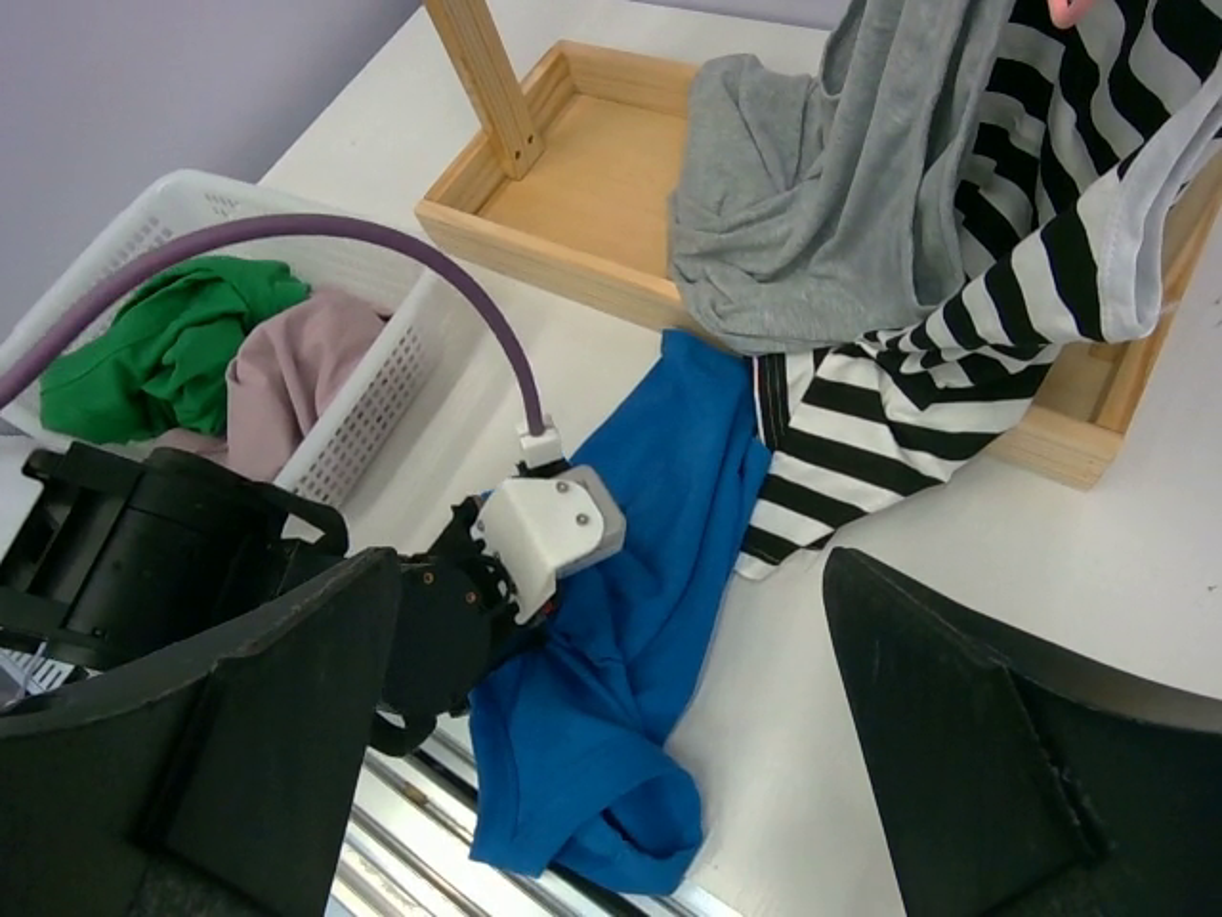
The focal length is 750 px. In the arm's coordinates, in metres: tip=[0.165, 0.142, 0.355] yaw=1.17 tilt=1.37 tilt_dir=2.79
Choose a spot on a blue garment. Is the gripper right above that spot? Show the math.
Blue garment: at (583, 791)
Spot straight below the gripper: (755, 767)
Error right in the image ≈ -0.096 m
Error up in the image ≈ -0.015 m
Image right, in the arm's axes = (cos(yaw), sin(yaw)) = (cos(1.17), sin(1.17)) = (0.390, 0.921)
Image up, in the arm's axes = (-sin(yaw), cos(yaw)) = (-0.921, 0.390)
Move = error right × image right + error up × image up = -0.096 × (0.390, 0.921) + (-0.015) × (-0.921, 0.390) = (-0.024, -0.094) m
New position = tip + move = (0.165, 0.142) + (-0.024, -0.094) = (0.141, 0.048) m
Length of the move = √((-0.024)² + (-0.094)²) = 0.097 m
Lined up (within 0.02 m)? 0.097 ≥ 0.02, so no
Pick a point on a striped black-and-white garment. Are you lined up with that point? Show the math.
Striped black-and-white garment: at (1100, 113)
Spot straight below the gripper: (755, 767)
Error right in the image ≈ 0.187 m
Error up in the image ≈ 0.227 m
Image right, in the arm's axes = (cos(yaw), sin(yaw)) = (cos(1.17), sin(1.17)) = (0.390, 0.921)
Image up, in the arm's axes = (-sin(yaw), cos(yaw)) = (-0.921, 0.390)
Move = error right × image right + error up × image up = 0.187 × (0.390, 0.921) + 0.227 × (-0.921, 0.390) = (-0.136, 0.261) m
New position = tip + move = (0.165, 0.142) + (-0.136, 0.261) = (0.029, 0.403) m
Length of the move = √((-0.136)² + 0.261²) = 0.294 m
Lined up (within 0.02 m)? 0.294 ≥ 0.02, so no
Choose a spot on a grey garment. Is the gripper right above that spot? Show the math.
Grey garment: at (812, 209)
Spot straight below the gripper: (755, 767)
Error right in the image ≈ 0.077 m
Error up in the image ≈ 0.324 m
Image right, in the arm's axes = (cos(yaw), sin(yaw)) = (cos(1.17), sin(1.17)) = (0.390, 0.921)
Image up, in the arm's axes = (-sin(yaw), cos(yaw)) = (-0.921, 0.390)
Move = error right × image right + error up × image up = 0.077 × (0.390, 0.921) + 0.324 × (-0.921, 0.390) = (-0.268, 0.197) m
New position = tip + move = (0.165, 0.142) + (-0.268, 0.197) = (-0.103, 0.339) m
Length of the move = √((-0.268)² + 0.197²) = 0.333 m
Lined up (within 0.02 m)? 0.333 ≥ 0.02, so no
